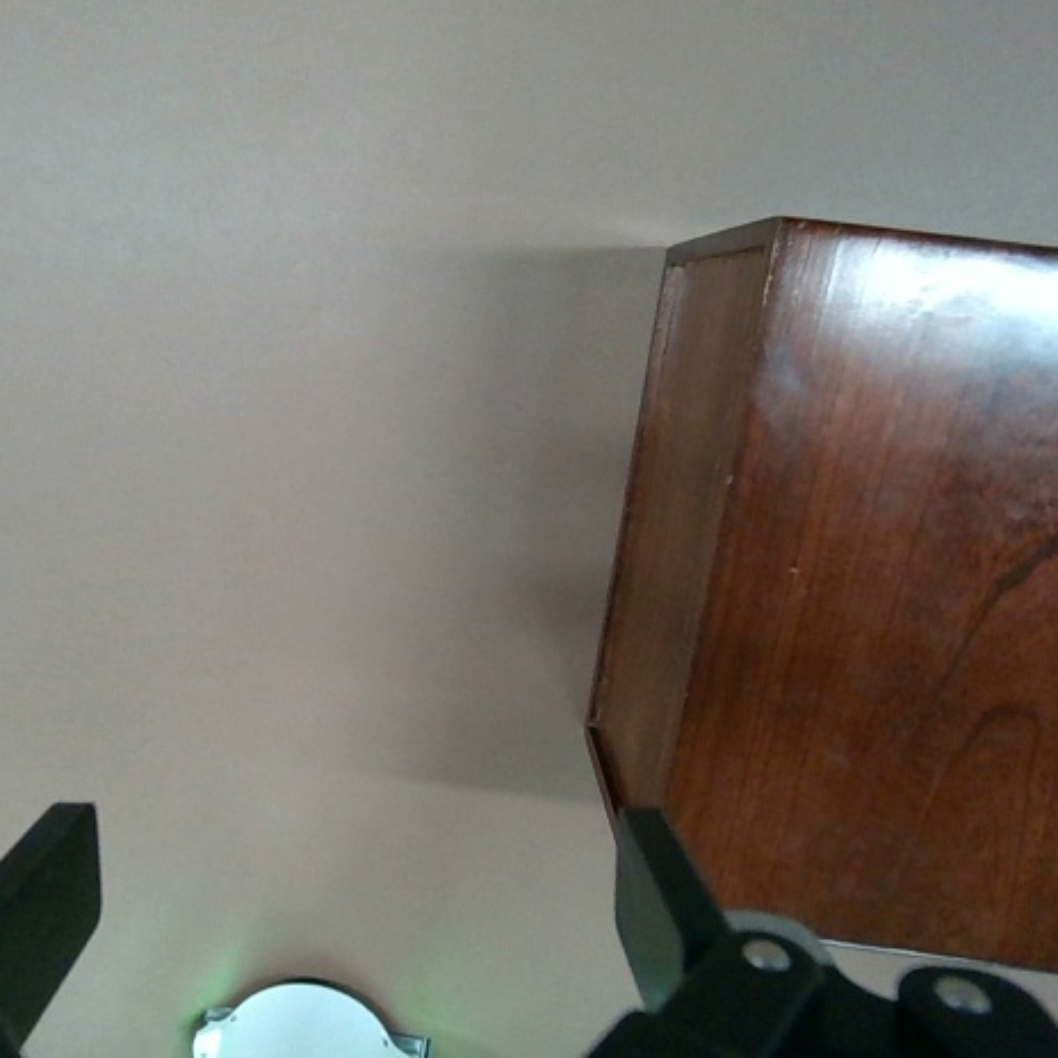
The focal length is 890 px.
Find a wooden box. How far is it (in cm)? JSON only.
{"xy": [908, 605], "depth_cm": 40.2}
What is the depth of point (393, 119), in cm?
56.4
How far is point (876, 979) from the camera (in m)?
0.696
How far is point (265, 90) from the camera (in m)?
0.563
